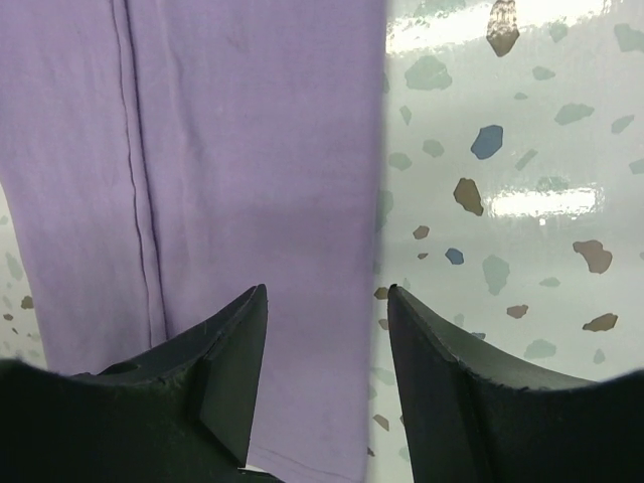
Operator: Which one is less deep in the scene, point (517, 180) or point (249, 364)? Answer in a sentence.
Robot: It's point (249, 364).
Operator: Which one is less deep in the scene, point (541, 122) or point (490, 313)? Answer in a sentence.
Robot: It's point (541, 122).
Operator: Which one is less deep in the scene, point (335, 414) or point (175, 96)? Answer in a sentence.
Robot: It's point (175, 96).
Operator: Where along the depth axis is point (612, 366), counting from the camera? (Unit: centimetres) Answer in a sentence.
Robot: The depth is 19.6 centimetres.
